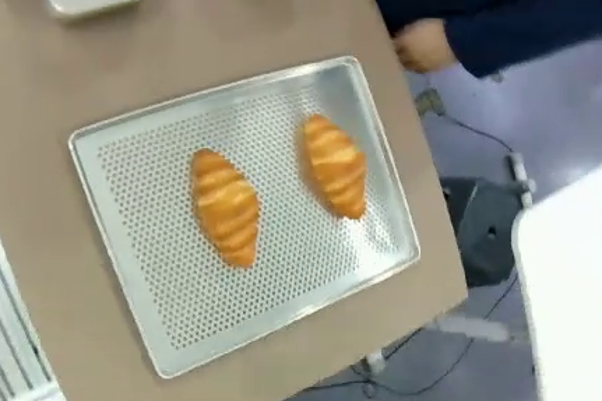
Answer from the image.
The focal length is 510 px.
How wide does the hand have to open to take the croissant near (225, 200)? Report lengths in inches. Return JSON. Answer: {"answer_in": 2.8}
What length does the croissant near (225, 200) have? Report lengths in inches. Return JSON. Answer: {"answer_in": 5.3}
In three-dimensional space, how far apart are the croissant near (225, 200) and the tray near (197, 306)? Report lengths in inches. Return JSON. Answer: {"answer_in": 5.2}
